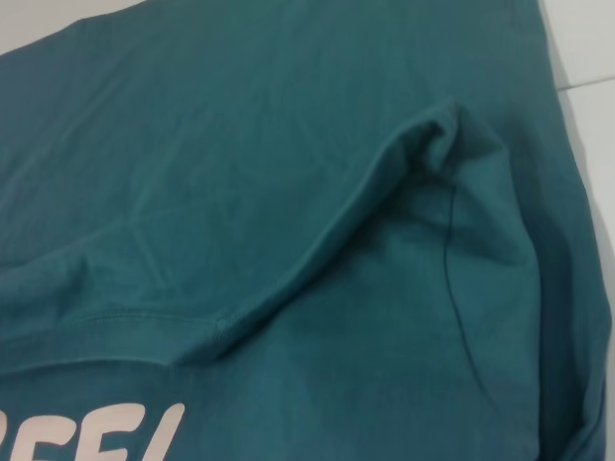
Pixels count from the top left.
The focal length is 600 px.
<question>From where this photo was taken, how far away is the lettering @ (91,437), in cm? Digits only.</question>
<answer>28.4</answer>
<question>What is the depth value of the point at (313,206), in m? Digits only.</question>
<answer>0.312</answer>
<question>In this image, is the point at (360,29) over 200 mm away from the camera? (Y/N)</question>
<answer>Y.</answer>
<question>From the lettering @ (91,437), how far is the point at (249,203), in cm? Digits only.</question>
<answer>13.9</answer>
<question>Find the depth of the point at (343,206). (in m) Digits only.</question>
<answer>0.292</answer>
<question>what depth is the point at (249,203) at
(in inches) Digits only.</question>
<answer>13.1</answer>
